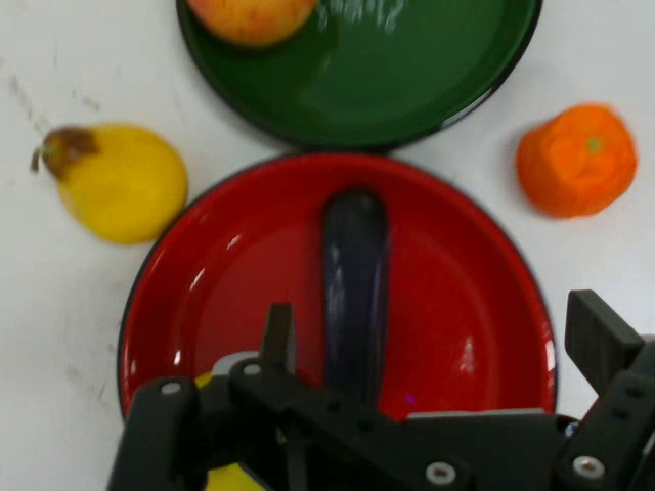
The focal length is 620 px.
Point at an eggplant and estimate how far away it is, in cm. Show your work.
Position in the image: (355, 276)
Opposite edges: (323, 297), (386, 297)
Span in the image = 386 - 323 = 63 px
Physical span ≈ 3.5 cm
Distance from the camera = focal length * physical span / span in the image = 620 * 3.5 / 63 = 34.4 cm
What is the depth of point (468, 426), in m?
0.113
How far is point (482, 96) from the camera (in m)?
0.356
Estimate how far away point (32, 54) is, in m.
0.414
